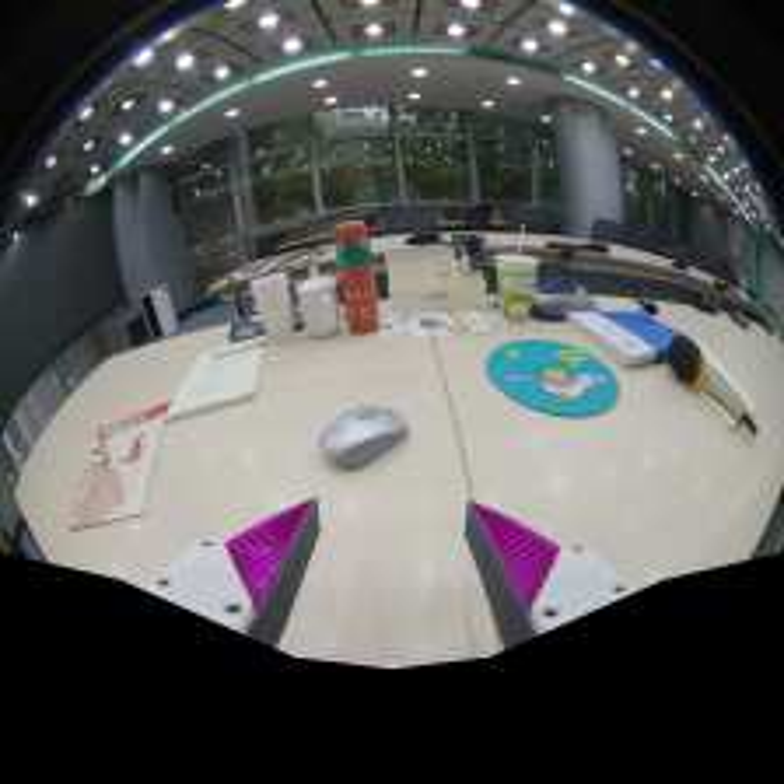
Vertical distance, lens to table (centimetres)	23.7
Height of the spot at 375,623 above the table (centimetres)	0.0
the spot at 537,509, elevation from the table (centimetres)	0.0
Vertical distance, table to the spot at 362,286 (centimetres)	9.9
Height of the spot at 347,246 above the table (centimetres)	18.0
